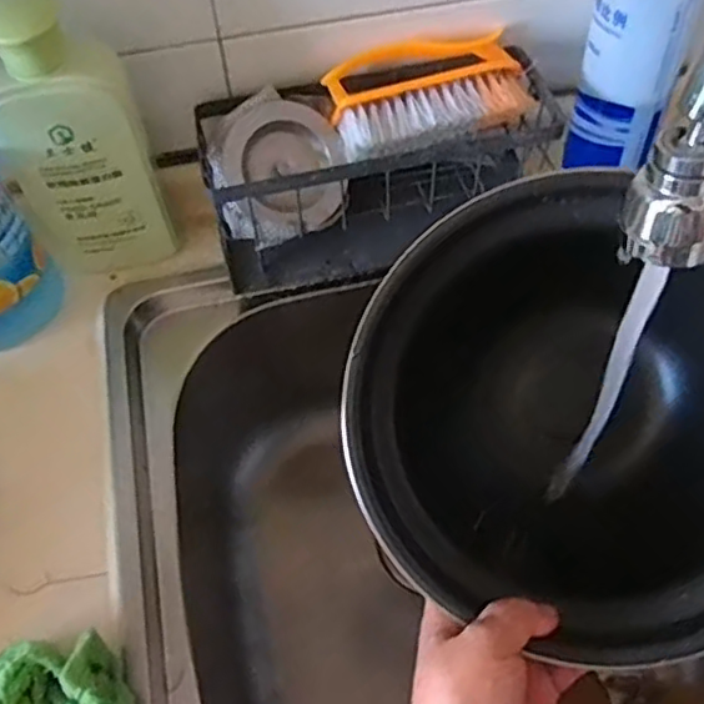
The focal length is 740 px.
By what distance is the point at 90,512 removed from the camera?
0.471 m

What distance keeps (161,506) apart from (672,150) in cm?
36.4

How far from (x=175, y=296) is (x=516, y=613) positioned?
32.3 centimetres

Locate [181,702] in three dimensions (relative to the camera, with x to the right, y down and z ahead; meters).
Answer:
(-0.096, 0.198, 0.413)

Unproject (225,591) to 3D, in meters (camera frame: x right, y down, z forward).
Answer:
(-0.103, 0.193, 0.592)

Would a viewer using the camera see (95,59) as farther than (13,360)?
No

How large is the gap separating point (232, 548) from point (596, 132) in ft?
1.405

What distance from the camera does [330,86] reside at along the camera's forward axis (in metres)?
0.497

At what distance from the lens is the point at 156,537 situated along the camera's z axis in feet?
1.516

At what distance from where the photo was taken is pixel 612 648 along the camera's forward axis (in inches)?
13.99

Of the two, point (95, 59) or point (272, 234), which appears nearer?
point (95, 59)

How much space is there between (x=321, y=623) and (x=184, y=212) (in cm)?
36.3

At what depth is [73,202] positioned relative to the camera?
18.95 inches

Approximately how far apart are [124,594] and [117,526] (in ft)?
0.147

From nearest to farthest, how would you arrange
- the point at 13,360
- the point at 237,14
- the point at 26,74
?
the point at 26,74
the point at 237,14
the point at 13,360

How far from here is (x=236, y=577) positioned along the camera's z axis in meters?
0.608

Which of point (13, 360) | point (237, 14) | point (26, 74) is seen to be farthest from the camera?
point (13, 360)

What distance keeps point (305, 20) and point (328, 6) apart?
0.058ft

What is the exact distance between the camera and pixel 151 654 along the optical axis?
0.419 metres

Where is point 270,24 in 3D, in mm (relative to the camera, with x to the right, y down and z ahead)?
(-52, -209, 469)

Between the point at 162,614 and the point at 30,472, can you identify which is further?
the point at 30,472

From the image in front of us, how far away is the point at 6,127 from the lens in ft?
1.394

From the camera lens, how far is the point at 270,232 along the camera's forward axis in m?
0.494
